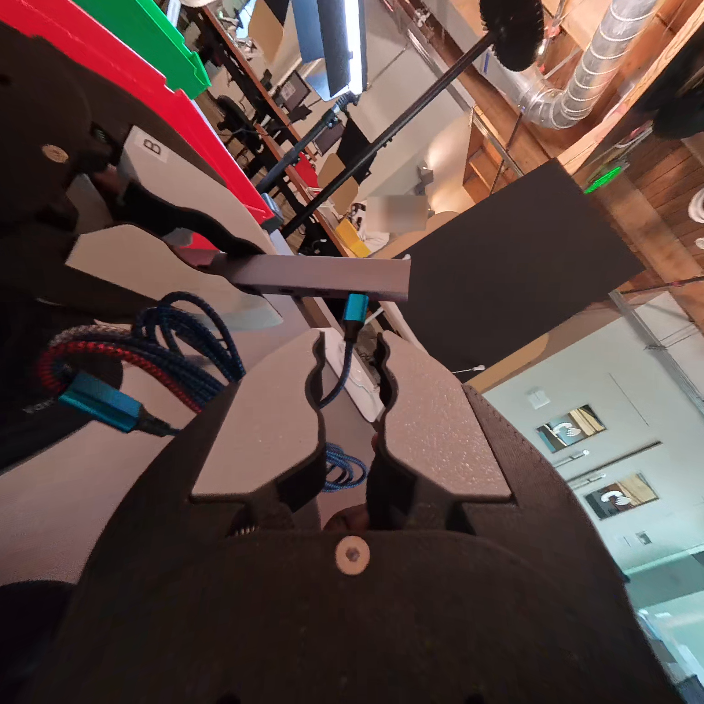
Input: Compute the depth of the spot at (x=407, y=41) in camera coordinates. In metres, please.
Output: Looks like 4.425 m.
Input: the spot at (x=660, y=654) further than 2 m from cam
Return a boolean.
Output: True
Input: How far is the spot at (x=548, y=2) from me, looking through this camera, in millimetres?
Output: Estimated at 2436 mm.
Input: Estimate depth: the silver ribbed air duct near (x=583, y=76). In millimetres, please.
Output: Depth: 2068 mm.
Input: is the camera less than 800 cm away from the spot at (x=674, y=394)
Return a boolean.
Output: True
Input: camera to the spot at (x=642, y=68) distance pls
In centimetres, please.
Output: Roughly 224.3 cm.
